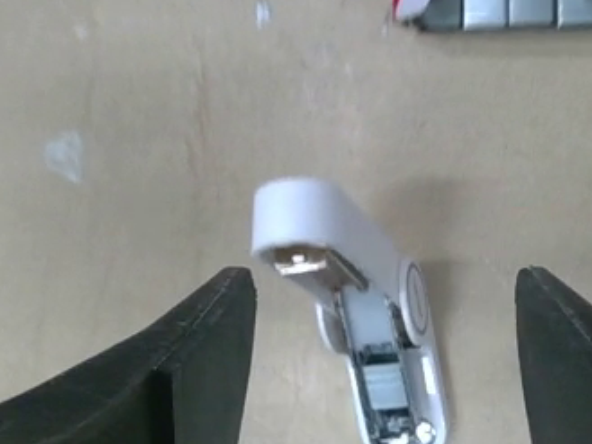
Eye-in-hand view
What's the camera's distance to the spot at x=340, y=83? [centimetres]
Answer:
23.9 cm
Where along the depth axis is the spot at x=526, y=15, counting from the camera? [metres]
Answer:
0.210 m
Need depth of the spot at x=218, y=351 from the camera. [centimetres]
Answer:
12.0 cm
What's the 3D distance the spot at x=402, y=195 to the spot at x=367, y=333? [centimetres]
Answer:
4.3 cm
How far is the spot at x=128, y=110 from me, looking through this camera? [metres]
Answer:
0.265 m
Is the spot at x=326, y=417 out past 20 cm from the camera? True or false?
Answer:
true
